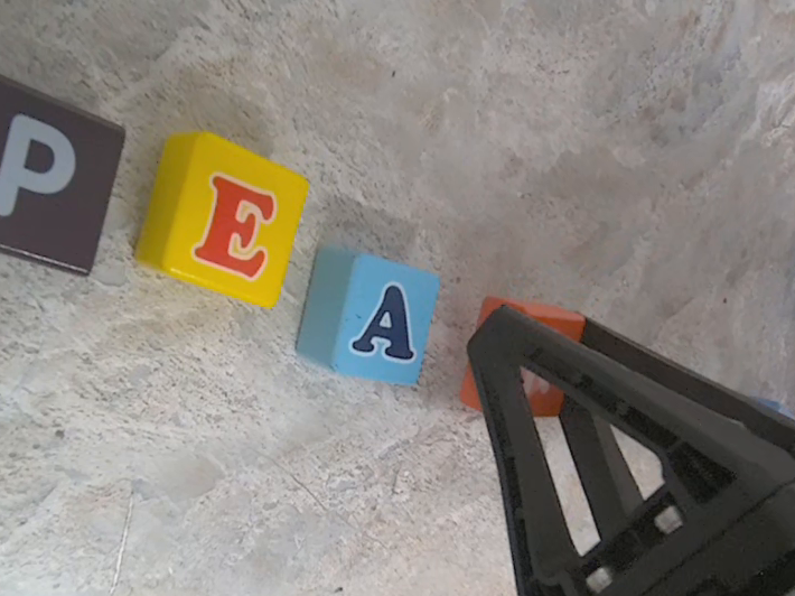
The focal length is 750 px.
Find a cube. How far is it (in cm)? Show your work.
Location: (367, 301)
Edges: (304, 302), (429, 330)
Apparent span = √((429 − 304)² + (330 − 302)²) = 128 px
Actual span ≈ 3.3 cm
Depth = focal length × actual span / apparent span = 750 × 3.3 / 128 = 19.3 cm
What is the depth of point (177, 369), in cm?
17.9
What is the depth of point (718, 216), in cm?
29.0
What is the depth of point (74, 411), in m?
0.167
